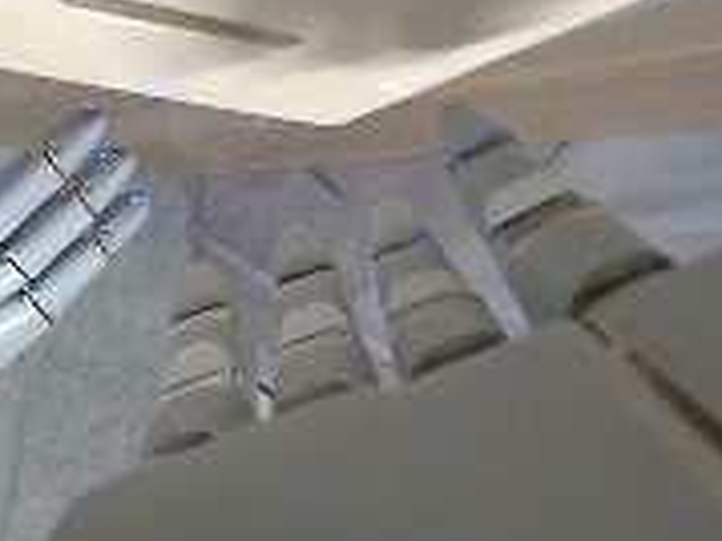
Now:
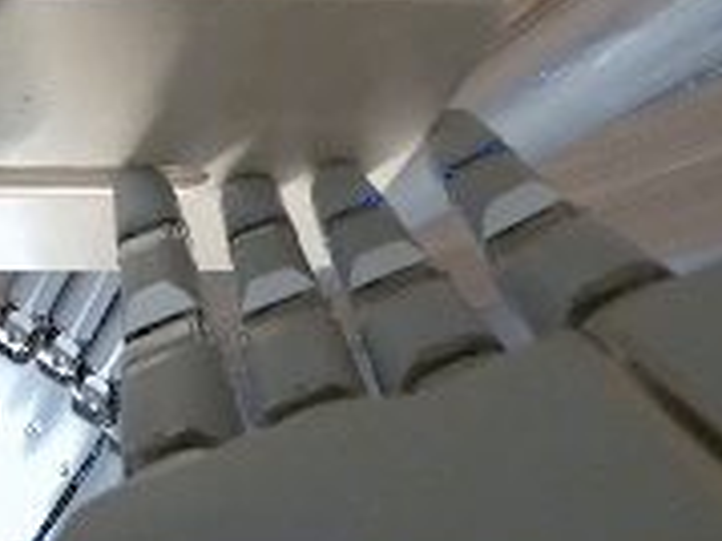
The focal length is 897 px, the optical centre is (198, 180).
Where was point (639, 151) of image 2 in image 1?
[626, 39]
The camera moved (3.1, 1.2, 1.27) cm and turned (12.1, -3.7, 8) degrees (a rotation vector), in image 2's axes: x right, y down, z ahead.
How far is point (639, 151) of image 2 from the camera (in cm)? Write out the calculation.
In image 1: (626, 39)
Lens distortion: small, but non-square pixels can throw off triangulation
Estimated depth: about 49.1 cm
